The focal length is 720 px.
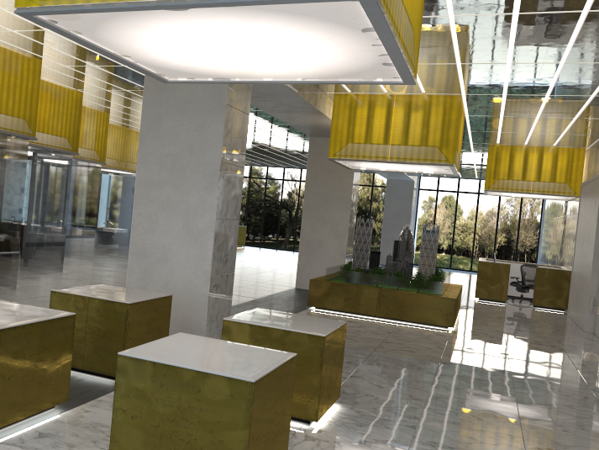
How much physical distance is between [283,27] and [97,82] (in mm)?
15022

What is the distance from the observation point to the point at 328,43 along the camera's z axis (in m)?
6.88

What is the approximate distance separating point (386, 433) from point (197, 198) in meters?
5.20

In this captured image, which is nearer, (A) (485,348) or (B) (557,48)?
(B) (557,48)

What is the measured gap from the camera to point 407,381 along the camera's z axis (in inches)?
502

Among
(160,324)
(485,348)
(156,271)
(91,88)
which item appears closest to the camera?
(160,324)

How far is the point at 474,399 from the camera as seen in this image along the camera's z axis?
12149mm

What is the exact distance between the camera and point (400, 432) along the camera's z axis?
9.54 meters

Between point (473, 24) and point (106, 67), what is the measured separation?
9.09 meters

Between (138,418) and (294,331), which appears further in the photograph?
(294,331)

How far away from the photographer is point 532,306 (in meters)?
29.9

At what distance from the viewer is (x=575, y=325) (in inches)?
987

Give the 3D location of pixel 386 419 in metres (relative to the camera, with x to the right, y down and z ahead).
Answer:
(1.07, 2.54, 10.08)

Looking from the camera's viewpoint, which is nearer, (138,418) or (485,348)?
(138,418)

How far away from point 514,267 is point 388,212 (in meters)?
15.8

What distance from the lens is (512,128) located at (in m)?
25.1

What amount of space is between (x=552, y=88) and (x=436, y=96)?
254cm

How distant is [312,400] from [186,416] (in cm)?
305

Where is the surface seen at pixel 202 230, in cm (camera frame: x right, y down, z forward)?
(-168, 10, 1261)

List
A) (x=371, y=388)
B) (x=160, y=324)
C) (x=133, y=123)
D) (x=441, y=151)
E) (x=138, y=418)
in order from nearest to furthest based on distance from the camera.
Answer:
(x=138, y=418)
(x=160, y=324)
(x=371, y=388)
(x=441, y=151)
(x=133, y=123)

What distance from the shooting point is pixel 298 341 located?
9.07 m

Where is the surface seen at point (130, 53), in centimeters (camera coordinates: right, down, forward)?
(-179, -187, 763)

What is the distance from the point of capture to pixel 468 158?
119 feet
